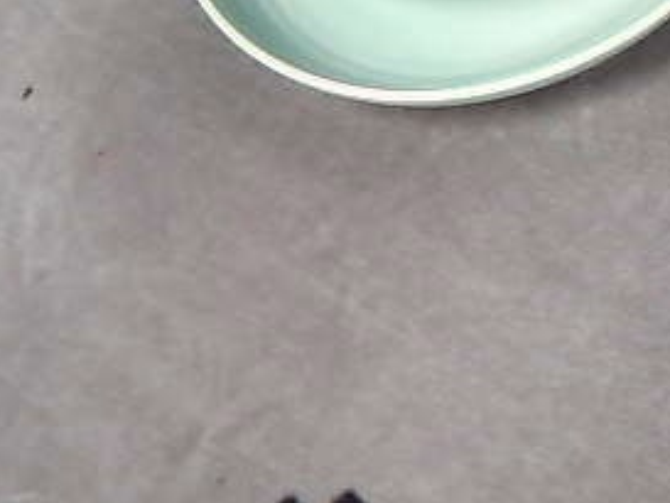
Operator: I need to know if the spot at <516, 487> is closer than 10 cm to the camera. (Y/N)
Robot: N
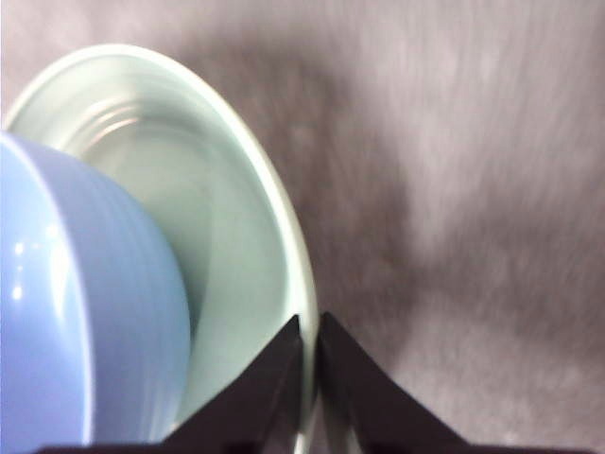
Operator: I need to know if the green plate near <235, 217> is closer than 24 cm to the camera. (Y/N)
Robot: Y
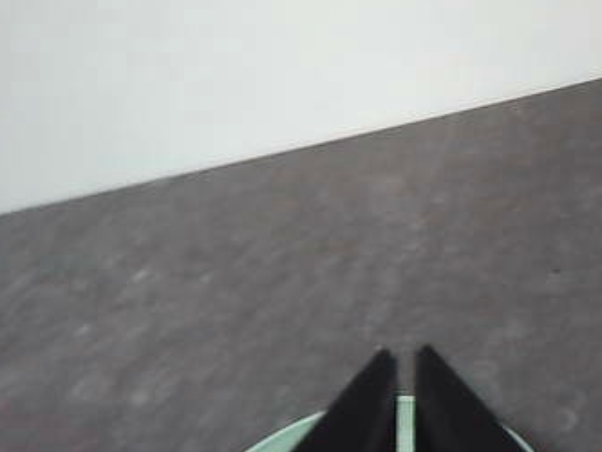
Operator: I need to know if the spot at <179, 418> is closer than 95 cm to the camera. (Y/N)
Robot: Y
